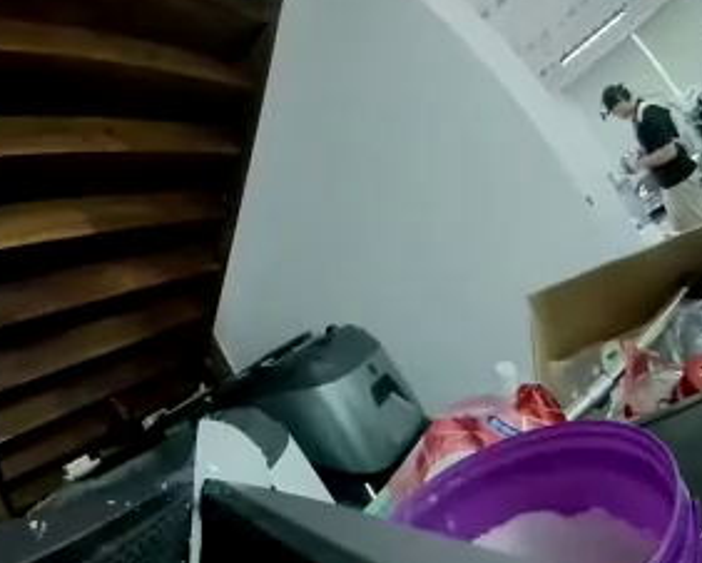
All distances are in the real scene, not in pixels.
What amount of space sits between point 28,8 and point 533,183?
158.5cm

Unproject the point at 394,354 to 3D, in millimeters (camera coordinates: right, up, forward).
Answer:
(176, -283, 1522)

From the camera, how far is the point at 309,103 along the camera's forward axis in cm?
145.6

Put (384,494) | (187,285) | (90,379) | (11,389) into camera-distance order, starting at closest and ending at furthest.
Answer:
(384,494)
(11,389)
(90,379)
(187,285)

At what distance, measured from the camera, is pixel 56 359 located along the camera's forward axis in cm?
110.0

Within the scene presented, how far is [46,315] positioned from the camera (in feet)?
3.208

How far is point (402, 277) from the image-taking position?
1.461 meters

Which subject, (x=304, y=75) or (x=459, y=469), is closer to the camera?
(x=459, y=469)

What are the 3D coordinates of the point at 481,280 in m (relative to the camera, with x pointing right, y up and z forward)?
(0.449, 0.006, 1.361)

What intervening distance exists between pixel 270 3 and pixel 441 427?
1.623 m

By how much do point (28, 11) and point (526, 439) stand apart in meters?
1.320

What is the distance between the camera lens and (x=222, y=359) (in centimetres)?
195.2

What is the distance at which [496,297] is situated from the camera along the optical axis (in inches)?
53.19

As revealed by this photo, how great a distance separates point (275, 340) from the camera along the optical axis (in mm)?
1757

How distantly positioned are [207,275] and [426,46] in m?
1.343

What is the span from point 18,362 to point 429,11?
1.963m

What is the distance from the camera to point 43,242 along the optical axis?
0.880 meters

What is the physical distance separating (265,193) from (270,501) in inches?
64.28

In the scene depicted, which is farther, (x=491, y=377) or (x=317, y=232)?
(x=317, y=232)

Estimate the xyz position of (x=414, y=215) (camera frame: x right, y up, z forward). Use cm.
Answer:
(23.0, 23.2, 140.6)

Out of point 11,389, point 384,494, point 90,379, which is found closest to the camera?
point 384,494

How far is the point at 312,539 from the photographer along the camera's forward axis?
71 mm

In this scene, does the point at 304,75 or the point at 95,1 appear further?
the point at 304,75
